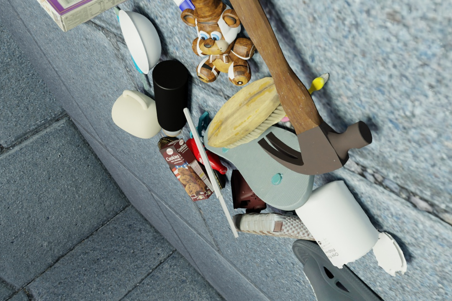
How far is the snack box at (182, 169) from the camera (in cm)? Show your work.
Edge pixels: (164, 137), (207, 198)
True size across the line of sight ≈ 16.6 cm
Apparent size = √((207 - 164)² + (198 - 137)²) = 75 px
Focal length ≈ 380 px
Distance from the camera = focal length · true size / apparent size = 380 · 16.6 / 75 = 84.1 cm
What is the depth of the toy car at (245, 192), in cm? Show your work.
Edge pixels: (232, 170), (265, 209)
True size across the line of sight ≈ 8.9 cm
Apparent size = √((265 - 232)² + (209 - 170)²) = 51 px
Distance from the camera = focal length · true size / apparent size = 380 · 8.9 / 51 = 66.3 cm
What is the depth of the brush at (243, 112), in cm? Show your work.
Edge pixels: (208, 143), (275, 86)
True size across the line of sight ≈ 12.0 cm
Apparent size = √((275 - 208)² + (143 - 86)²) = 88 px
Distance from the camera = focal length · true size / apparent size = 380 · 12.0 / 88 = 51.8 cm
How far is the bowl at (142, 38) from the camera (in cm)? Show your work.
Edge pixels: (121, 9), (147, 74)
True size across the line of sight ≈ 12.0 cm
Apparent size = √((147 - 121)² + (74 - 9)²) = 70 px
Distance from the camera = focal length · true size / apparent size = 380 · 12.0 / 70 = 65.1 cm
